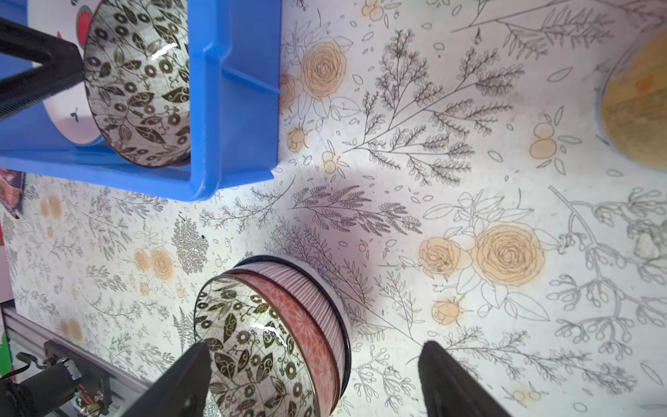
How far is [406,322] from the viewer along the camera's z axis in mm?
220

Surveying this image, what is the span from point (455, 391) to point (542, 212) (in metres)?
0.15

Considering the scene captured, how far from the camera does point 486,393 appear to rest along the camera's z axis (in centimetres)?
7.2

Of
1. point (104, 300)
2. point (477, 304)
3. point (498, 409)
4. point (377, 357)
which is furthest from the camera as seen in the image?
point (104, 300)

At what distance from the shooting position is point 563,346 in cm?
18.5

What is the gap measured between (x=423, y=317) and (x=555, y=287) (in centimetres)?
8.4

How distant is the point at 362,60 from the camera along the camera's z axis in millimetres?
204

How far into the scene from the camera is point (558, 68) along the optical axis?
165 millimetres

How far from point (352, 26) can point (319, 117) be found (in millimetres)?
66

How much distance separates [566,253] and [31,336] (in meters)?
0.87

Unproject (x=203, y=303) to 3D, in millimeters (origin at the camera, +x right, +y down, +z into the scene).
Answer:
(-95, 64, 190)

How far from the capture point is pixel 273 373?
0.706 ft

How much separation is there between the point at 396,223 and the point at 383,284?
0.05 metres

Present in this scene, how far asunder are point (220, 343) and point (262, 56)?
21.1cm

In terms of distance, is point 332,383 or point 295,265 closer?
point 332,383

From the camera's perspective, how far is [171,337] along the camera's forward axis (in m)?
0.34

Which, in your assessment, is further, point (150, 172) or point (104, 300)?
point (104, 300)

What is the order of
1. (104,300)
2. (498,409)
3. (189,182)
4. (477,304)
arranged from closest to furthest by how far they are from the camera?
(498,409)
(189,182)
(477,304)
(104,300)

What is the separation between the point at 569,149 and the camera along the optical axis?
0.17m

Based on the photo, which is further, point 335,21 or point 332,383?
point 335,21

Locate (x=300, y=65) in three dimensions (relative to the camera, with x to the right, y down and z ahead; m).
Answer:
(-0.029, -0.111, 0.222)

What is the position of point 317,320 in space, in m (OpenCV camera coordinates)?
(-0.010, 0.061, 0.158)

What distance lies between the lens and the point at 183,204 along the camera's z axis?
0.974ft
